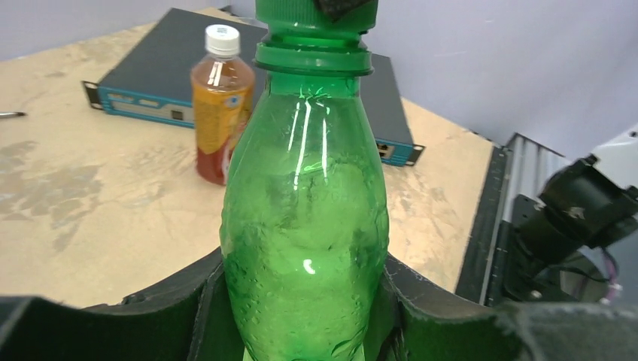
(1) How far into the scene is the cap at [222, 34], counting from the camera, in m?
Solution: Close to 0.299 metres.
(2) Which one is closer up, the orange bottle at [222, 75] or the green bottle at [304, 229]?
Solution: Going with the green bottle.
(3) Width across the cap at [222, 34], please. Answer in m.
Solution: 0.031 metres
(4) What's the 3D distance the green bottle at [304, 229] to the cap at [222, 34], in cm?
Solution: Approximately 27.8 centimetres.
